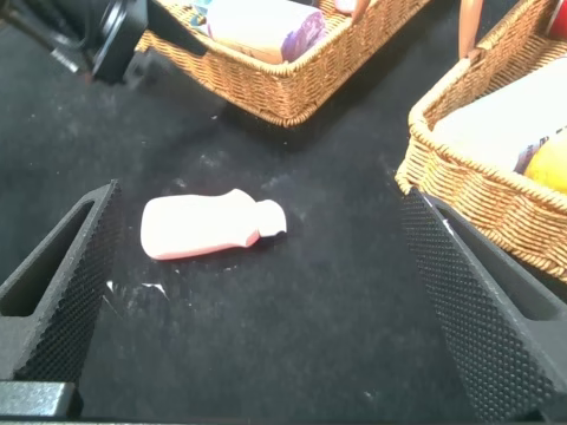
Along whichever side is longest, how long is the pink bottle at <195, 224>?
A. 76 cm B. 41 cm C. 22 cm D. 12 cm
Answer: D
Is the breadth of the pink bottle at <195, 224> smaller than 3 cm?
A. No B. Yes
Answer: A
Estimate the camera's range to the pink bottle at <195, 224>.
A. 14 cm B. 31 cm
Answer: B
